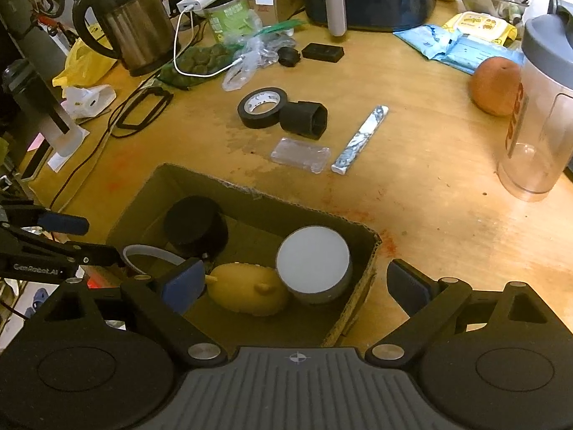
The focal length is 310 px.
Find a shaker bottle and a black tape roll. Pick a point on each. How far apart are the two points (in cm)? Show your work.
Shaker bottle: pixel (67, 144), depth ≈ 51.4 cm
Black tape roll: pixel (271, 95), depth ≈ 44.6 cm
Offset across the image ≈ 43.8 cm
Depth offset = 51.4 - 44.6 = 6.8 cm
Straight-line distance = √(offset across the image² + depth offset²) = √(43.8² + 6.8²) = 44.3 cm
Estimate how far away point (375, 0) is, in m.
0.476
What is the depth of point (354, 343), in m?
0.235
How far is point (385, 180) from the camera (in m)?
0.328
